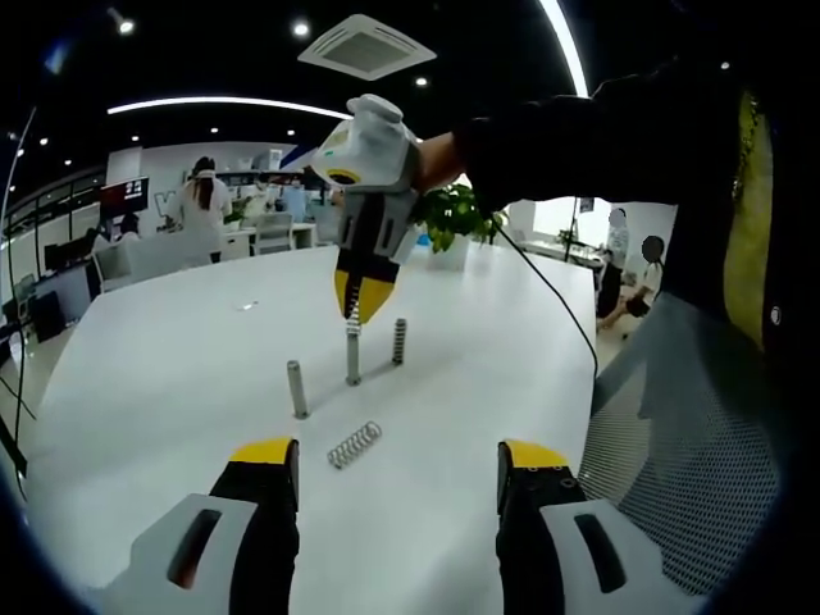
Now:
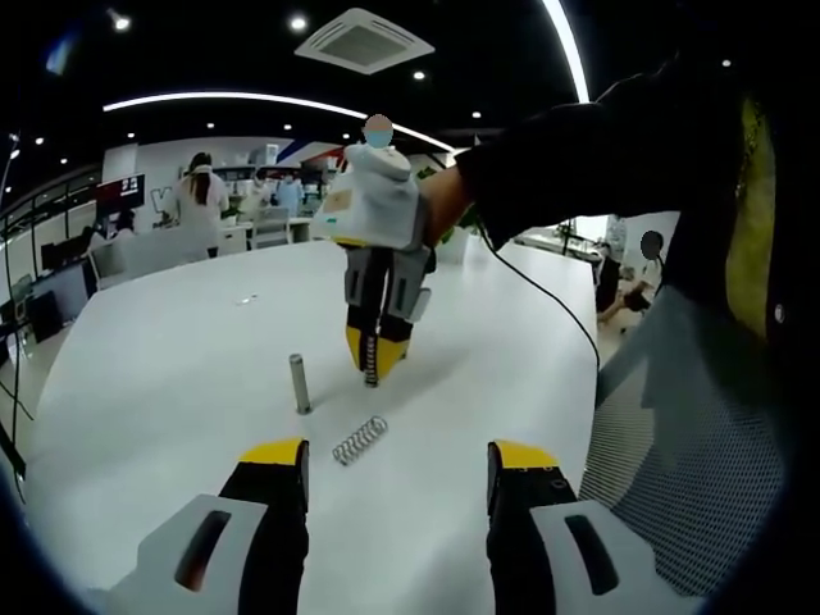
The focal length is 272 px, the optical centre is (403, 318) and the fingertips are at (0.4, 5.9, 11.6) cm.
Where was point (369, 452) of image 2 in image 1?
[364, 457]
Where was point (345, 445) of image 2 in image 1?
[339, 449]
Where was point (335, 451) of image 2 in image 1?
[329, 455]
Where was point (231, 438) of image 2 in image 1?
[227, 443]
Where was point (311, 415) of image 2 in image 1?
[308, 420]
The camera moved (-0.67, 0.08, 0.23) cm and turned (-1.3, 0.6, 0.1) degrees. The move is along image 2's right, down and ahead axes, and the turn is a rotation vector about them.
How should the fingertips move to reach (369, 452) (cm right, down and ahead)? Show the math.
Same point in image 1: (364, 457)
Lens distortion: small
With the camera's turn undone = (364, 457) rotated by (1.3, -0.6, -0.1) degrees = (362, 450)
Disparity in x = 362 - 369 = -7 px, too small to triangulate
Depth ≈ 19.9 cm
Right of the camera ≈ -2.7 cm
Down from the camera ≈ 10.8 cm
Offset = (right, down, depth) - fingertips = (-2.7, 10.8, 19.9) - (0.4, 5.9, 11.6) = (-3.1, 4.9, 8.3) cm
Is that point where the fingertips would close? no
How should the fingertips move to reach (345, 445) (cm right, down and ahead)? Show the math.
Same point in image 1: (339, 449)
Lens distortion: small
With the camera's turn undone = (339, 449) rotated by (1.3, -0.6, -0.1) degrees = (337, 442)
Disparity in x = 337 - 345 = -8 px, too small to triangulate
Depth ≈ 19.5 cm
Right of the camera ≈ -4.6 cm
Down from the camera ≈ 10.0 cm
Offset = (right, down, depth) - fingertips = (-4.6, 10.0, 19.5) - (0.4, 5.9, 11.6) = (-5.0, 4.1, 7.9) cm
Is that point where the fingertips would close? no
